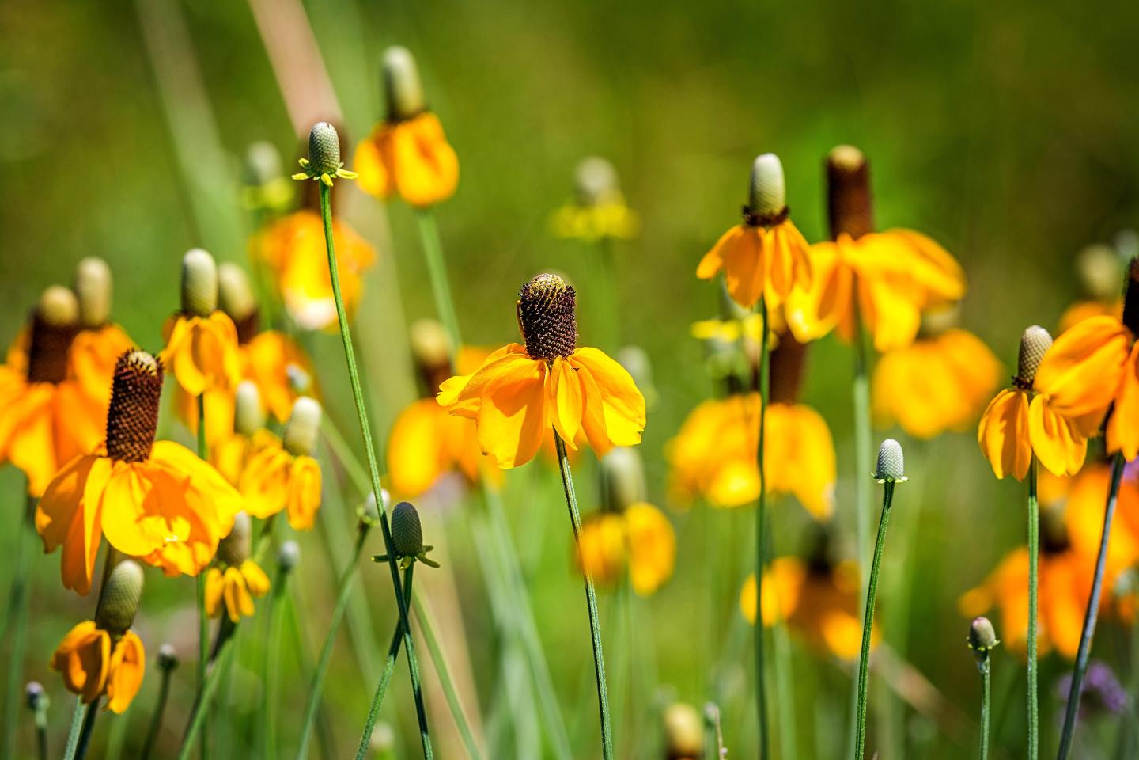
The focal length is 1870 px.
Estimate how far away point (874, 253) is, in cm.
41.0
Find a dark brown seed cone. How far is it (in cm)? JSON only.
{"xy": [134, 407], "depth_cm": 33.1}
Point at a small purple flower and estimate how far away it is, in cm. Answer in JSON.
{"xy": [1096, 692], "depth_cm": 45.8}
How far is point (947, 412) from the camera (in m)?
0.467
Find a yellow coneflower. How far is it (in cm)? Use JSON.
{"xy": [136, 490], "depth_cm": 32.6}
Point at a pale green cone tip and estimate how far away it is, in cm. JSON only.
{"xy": [119, 598], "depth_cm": 32.2}
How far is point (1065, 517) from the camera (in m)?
0.444
